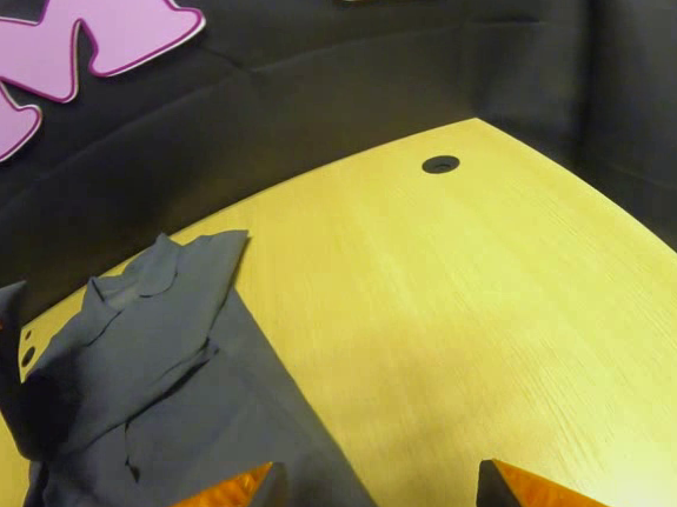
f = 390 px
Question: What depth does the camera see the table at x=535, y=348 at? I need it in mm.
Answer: The z-distance from the camera to the table at x=535, y=348 is 261 mm.

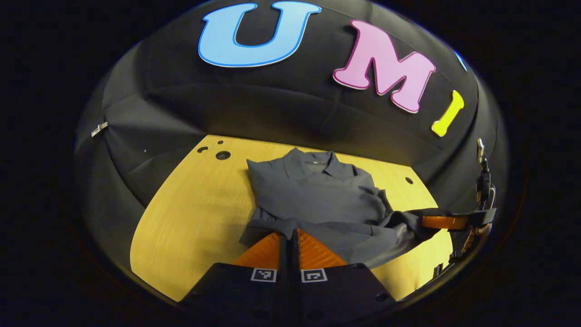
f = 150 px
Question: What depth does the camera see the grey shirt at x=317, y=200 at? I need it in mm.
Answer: The z-distance from the camera to the grey shirt at x=317, y=200 is 360 mm.

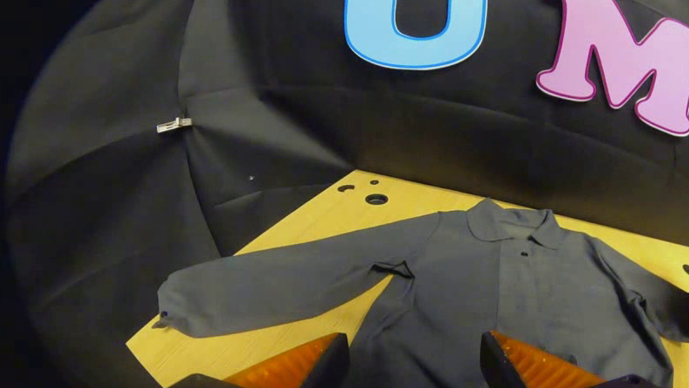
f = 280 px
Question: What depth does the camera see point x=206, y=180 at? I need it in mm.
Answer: The z-distance from the camera to point x=206, y=180 is 762 mm.

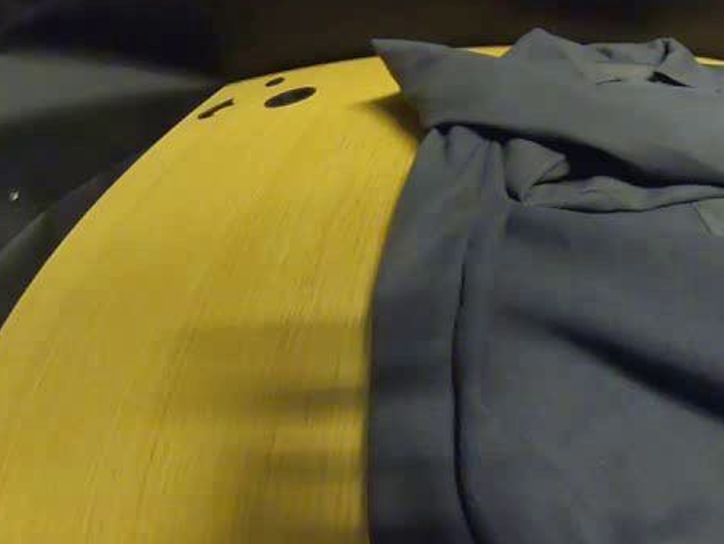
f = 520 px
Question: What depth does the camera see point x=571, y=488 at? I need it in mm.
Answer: The z-distance from the camera to point x=571, y=488 is 129 mm.

